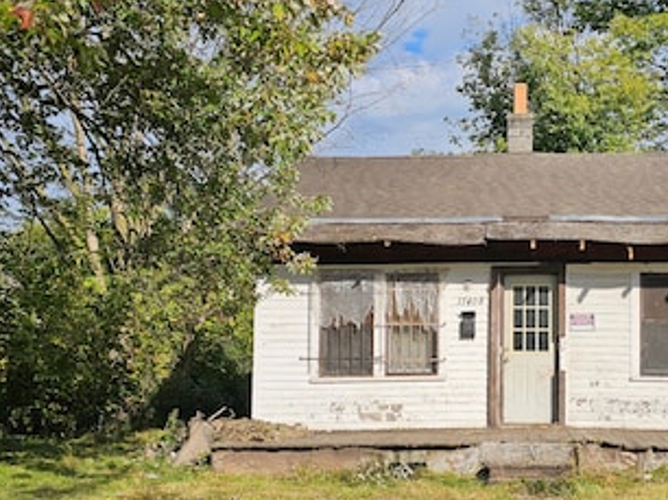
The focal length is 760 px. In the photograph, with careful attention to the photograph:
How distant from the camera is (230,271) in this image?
418 inches

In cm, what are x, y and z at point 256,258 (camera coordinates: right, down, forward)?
(-99, 15, 1071)

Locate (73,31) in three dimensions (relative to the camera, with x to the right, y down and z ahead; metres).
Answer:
(-1.68, -1.42, 5.67)

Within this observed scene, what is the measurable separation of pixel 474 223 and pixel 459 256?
29.3 inches

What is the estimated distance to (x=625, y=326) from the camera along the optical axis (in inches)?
432

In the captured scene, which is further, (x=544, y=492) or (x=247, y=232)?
(x=247, y=232)

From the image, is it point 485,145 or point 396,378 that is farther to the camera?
point 485,145

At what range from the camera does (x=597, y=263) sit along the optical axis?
1114 centimetres

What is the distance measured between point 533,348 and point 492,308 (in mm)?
925

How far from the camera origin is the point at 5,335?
12.5m

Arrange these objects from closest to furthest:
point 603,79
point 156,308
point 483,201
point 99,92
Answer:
point 99,92
point 156,308
point 483,201
point 603,79

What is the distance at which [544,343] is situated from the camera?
37.3 ft

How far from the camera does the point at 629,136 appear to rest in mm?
22950

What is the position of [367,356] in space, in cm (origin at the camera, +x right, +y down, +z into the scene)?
(54, 163, 1155)

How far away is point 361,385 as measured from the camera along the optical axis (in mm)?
11506

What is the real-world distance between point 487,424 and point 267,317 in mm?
3705

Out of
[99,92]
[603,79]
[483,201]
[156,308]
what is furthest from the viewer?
[603,79]

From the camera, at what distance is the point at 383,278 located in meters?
11.7

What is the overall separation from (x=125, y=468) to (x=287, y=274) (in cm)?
349

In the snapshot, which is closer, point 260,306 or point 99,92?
point 99,92

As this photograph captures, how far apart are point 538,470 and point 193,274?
5307mm

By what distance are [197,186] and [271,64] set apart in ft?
6.76

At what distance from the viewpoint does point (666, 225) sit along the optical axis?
35.7 feet
